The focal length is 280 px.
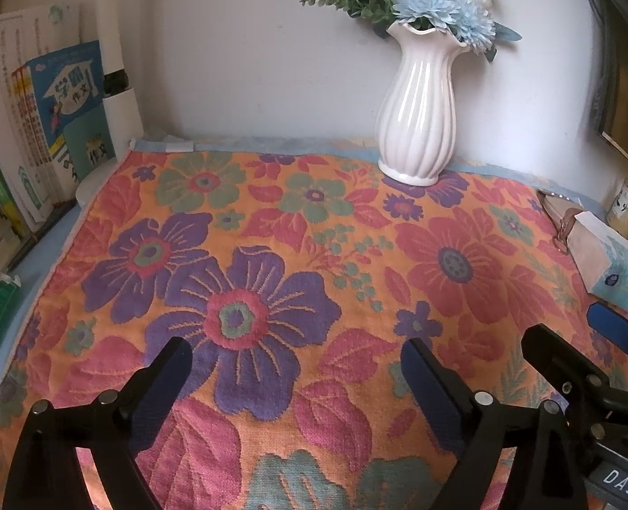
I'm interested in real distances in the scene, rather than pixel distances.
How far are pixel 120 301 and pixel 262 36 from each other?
1.088 ft

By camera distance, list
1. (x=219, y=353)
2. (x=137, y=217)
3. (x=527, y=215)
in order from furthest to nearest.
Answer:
(x=527, y=215)
(x=137, y=217)
(x=219, y=353)

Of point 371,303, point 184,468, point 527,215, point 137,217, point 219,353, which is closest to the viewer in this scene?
point 184,468

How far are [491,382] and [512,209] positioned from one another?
0.23 metres

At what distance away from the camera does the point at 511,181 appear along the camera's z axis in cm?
31.3

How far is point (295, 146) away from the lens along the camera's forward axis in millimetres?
320

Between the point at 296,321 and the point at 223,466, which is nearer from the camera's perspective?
the point at 223,466

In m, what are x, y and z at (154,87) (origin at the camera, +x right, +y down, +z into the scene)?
(-0.219, -0.240, 0.285)

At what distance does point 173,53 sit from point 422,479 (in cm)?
47.3

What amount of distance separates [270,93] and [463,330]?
1.121 feet

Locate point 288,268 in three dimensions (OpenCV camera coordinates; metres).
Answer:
(-0.017, 0.009, 0.178)

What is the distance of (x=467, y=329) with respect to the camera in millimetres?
151

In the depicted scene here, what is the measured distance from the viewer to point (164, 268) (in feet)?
0.56

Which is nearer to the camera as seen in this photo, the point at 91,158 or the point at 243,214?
the point at 243,214

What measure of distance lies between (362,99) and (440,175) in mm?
143

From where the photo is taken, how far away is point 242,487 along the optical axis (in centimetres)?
8.4

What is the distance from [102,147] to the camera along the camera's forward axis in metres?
0.30

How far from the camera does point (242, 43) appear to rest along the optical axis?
263mm

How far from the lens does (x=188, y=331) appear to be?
0.455 ft

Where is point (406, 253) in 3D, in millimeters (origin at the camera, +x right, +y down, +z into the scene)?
(69, -2, 197)

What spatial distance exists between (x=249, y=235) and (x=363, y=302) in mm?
96

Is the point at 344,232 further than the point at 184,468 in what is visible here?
Yes

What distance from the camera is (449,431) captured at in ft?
0.21
